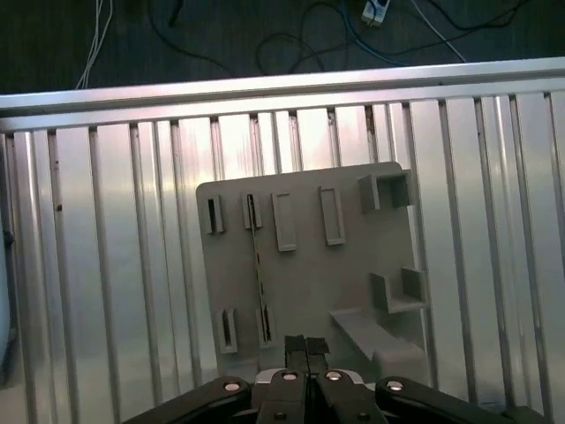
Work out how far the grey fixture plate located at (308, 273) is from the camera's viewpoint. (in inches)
Somewhere near 13.5 in.
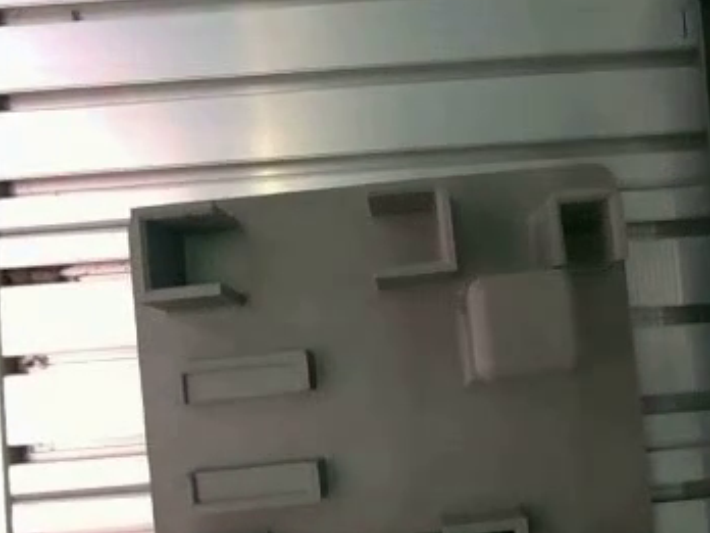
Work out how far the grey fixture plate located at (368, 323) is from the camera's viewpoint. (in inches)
Somewhere near 13.9 in.
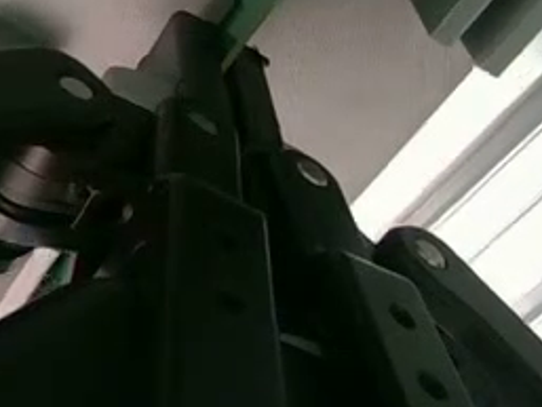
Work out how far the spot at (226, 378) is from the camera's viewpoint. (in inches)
Somewhere near 3.0 in.
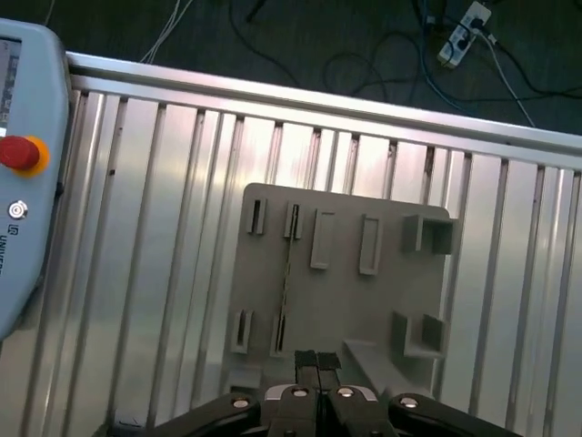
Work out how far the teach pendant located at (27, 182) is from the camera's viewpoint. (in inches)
Somewhere near 12.7 in.
